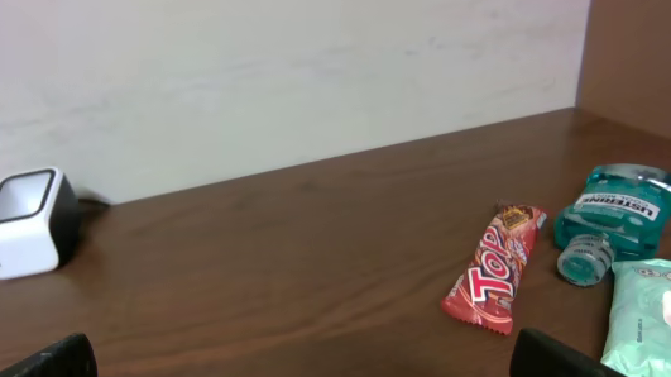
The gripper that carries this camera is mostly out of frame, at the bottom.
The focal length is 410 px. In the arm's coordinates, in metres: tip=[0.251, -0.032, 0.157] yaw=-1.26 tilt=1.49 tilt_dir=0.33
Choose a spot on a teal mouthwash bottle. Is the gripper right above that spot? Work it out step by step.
Teal mouthwash bottle: pixel (610, 204)
Spot straight below the gripper: below the picture
Error right in the picture ≈ 0.243 m
Error up in the picture ≈ 0.239 m
Picture right, in the arm's axes = (cos(yaw), sin(yaw)) = (cos(-1.26), sin(-1.26)) = (0.306, -0.952)
Picture up, in the arm's axes = (-sin(yaw), cos(yaw)) = (0.952, 0.306)
Move = error right * picture right + error up * picture up = 0.243 * (0.306, -0.952) + 0.239 * (0.952, 0.306) = (0.302, -0.158) m
New position = tip + move = (0.251, -0.032) + (0.302, -0.158) = (0.553, -0.190) m
Distance to move = sqrt(0.302^2 + (-0.158)^2) = 0.341 m
Lined up (within 0.02 m)? 0.341 >= 0.02, so no
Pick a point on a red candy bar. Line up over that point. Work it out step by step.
Red candy bar: pixel (497, 265)
Spot straight below the gripper: below the picture
Error right in the picture ≈ 0.135 m
Error up in the picture ≈ 0.201 m
Picture right, in the arm's axes = (cos(yaw), sin(yaw)) = (cos(-1.26), sin(-1.26)) = (0.306, -0.952)
Picture up, in the arm's axes = (-sin(yaw), cos(yaw)) = (0.952, 0.306)
Move = error right * picture right + error up * picture up = 0.135 * (0.306, -0.952) + 0.201 * (0.952, 0.306) = (0.233, -0.067) m
New position = tip + move = (0.251, -0.032) + (0.233, -0.067) = (0.484, -0.099) m
Distance to move = sqrt(0.233^2 + (-0.067)^2) = 0.242 m
Already lined up (within 0.02 m)? 0.242 >= 0.02, so no
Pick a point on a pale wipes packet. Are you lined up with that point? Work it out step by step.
Pale wipes packet: pixel (661, 318)
Spot straight below the gripper: below the picture
Error right in the picture ≈ 0.201 m
Error up in the picture ≈ 0.123 m
Picture right, in the arm's axes = (cos(yaw), sin(yaw)) = (cos(-1.26), sin(-1.26)) = (0.306, -0.952)
Picture up, in the arm's axes = (-sin(yaw), cos(yaw)) = (0.952, 0.306)
Move = error right * picture right + error up * picture up = 0.201 * (0.306, -0.952) + 0.123 * (0.952, 0.306) = (0.179, -0.154) m
New position = tip + move = (0.251, -0.032) + (0.179, -0.154) = (0.430, -0.186) m
Distance to move = sqrt(0.179^2 + (-0.154)^2) = 0.236 m
Lined up (within 0.02 m)? 0.236 >= 0.02, so no
